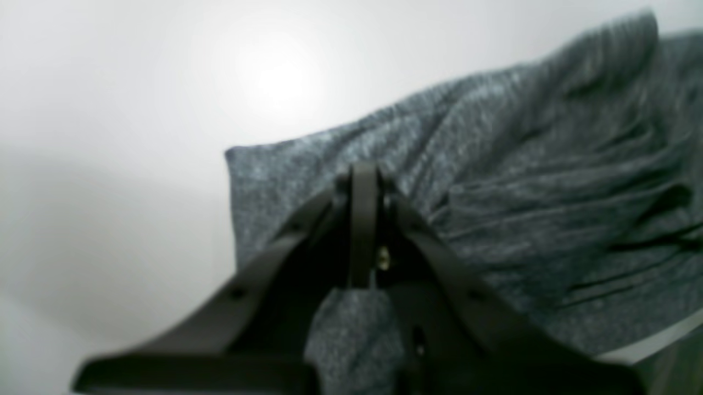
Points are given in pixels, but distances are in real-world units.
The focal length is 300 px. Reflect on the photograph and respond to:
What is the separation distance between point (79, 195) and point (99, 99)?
6.5cm

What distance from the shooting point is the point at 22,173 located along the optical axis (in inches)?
7.84

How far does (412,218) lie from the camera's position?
9.2cm

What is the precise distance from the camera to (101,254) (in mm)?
192

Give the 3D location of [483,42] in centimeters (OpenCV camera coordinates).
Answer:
(7.7, -9.6, 18.0)

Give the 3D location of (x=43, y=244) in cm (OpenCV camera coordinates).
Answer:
(-21.1, 2.9, 19.7)

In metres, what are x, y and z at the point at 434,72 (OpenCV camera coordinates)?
(0.047, -0.078, 0.180)

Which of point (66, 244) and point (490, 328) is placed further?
point (66, 244)

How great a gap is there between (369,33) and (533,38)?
99 mm

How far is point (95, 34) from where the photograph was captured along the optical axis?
0.644 ft

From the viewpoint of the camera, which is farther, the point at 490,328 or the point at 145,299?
the point at 145,299

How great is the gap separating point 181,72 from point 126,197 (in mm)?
89

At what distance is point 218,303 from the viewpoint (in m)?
0.059

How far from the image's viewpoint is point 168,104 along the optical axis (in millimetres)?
193

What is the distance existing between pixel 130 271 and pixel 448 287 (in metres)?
0.207

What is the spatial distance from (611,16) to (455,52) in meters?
0.095

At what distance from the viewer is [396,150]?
0.544ft

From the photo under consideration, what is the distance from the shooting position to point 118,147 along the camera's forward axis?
7.66 inches

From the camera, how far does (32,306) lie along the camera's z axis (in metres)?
0.196

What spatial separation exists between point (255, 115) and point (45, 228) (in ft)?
0.534
